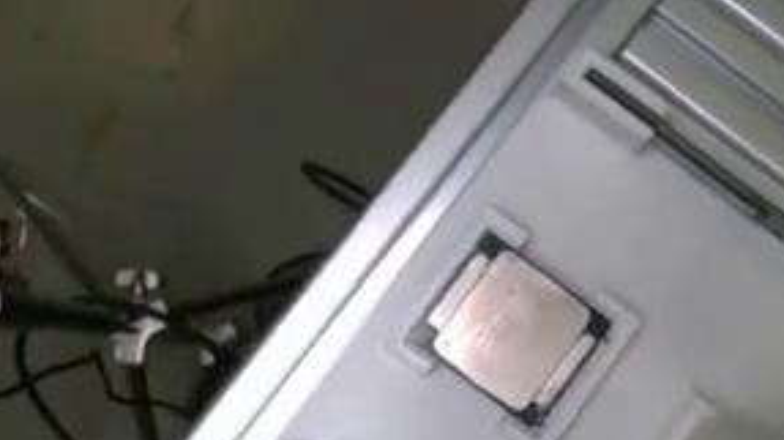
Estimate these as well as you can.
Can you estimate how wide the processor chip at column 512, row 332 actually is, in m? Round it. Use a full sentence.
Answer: The estimated width of the processor chip at column 512, row 332 is 0.05 m.
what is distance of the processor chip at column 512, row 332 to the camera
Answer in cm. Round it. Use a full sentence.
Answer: In camera coordinates, the processor chip at column 512, row 332 has a depth of 35 cm.
